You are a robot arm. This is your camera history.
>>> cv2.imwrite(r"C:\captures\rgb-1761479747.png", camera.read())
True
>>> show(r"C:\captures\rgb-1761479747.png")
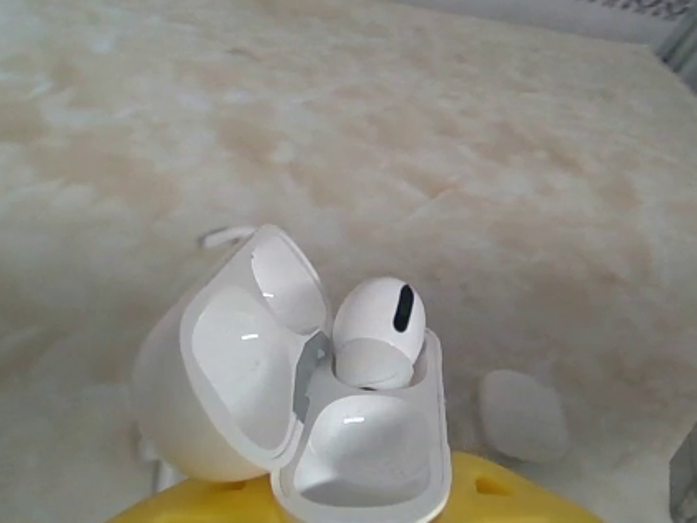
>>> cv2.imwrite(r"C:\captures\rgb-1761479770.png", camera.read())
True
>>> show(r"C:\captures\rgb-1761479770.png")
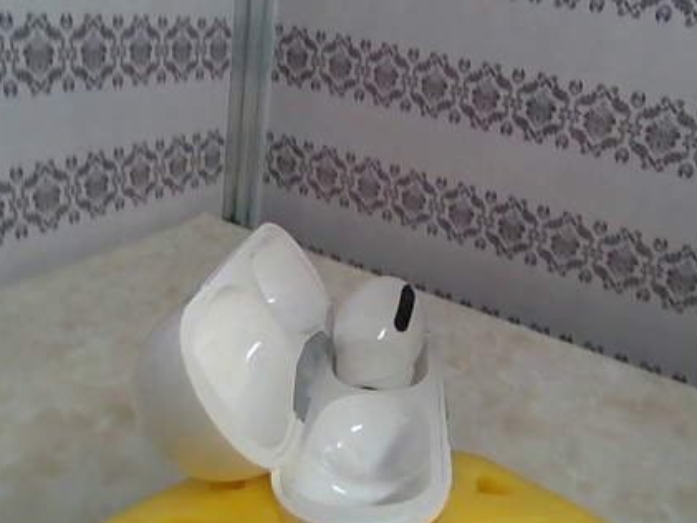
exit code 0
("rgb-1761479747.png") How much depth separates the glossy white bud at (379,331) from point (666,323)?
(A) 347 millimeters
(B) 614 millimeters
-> A
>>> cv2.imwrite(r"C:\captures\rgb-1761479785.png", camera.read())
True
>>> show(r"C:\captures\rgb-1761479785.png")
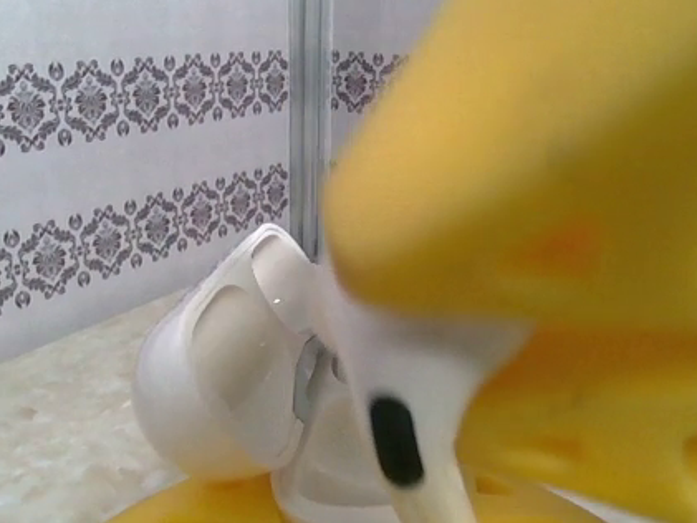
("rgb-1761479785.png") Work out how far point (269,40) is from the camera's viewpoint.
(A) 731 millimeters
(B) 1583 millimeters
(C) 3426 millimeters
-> A
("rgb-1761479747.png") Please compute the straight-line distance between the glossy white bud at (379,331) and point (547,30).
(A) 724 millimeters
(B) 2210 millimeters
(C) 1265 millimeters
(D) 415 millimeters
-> A
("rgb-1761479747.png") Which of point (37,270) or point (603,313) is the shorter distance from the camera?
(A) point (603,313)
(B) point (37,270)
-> B
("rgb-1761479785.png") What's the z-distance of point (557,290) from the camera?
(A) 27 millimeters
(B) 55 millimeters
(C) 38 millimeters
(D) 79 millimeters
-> C
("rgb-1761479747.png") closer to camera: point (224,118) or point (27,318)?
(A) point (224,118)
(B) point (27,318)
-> B
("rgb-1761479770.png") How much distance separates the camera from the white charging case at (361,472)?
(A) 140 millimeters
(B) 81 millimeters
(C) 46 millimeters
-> B
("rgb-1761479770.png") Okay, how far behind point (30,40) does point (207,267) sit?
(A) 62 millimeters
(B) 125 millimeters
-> B
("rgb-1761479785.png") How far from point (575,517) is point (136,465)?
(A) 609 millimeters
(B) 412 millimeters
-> B
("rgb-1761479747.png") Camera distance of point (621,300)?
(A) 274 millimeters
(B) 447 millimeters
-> B
